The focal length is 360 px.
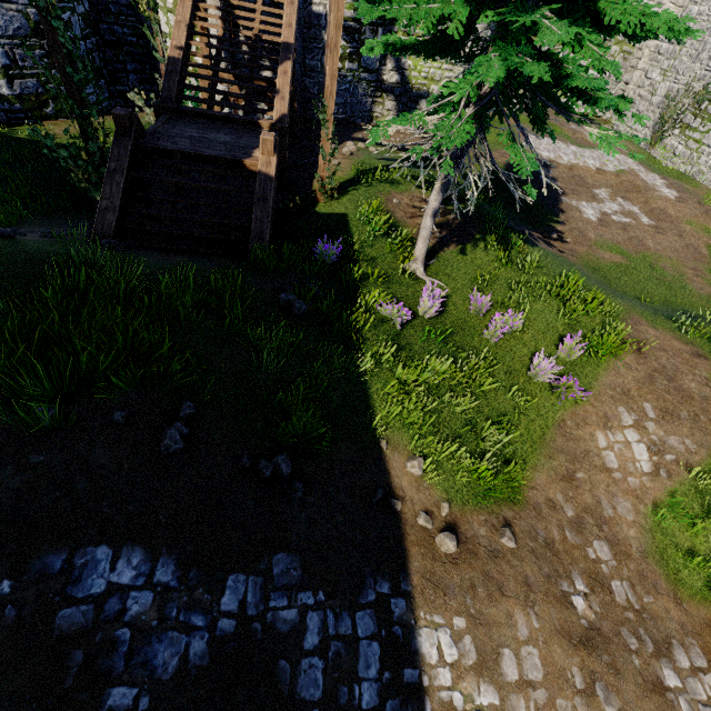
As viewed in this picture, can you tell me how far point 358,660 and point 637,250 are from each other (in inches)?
674

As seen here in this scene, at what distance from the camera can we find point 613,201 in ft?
56.0

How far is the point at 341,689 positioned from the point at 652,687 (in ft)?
13.8

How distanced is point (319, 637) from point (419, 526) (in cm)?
198

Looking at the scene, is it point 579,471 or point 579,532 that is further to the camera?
point 579,471

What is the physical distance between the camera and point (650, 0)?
75.8ft

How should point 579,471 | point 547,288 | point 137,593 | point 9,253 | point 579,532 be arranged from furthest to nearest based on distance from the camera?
point 547,288 > point 579,471 > point 579,532 > point 9,253 > point 137,593

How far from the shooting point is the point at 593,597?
207 inches

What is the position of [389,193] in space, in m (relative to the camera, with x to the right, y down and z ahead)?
(1.10, -5.24, 11.52)

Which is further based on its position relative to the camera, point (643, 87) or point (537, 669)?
point (643, 87)

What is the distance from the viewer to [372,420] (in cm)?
570

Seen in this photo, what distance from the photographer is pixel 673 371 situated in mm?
7984

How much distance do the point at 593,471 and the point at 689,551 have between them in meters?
1.66

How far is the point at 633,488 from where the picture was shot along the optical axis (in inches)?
253

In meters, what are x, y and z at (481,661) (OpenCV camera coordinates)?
(1.53, 3.71, 4.31)

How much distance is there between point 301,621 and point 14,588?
2.65 meters

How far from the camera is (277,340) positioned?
5395 mm

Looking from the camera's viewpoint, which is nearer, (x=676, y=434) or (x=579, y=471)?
(x=579, y=471)

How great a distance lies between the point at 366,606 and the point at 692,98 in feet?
107

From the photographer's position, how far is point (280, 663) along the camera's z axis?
142 inches

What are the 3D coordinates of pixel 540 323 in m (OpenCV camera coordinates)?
(4.50, -0.77, 8.65)

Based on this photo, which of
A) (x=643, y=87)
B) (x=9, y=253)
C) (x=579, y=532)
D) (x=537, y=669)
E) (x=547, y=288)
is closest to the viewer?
(x=537, y=669)

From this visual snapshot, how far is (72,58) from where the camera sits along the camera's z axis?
7609mm
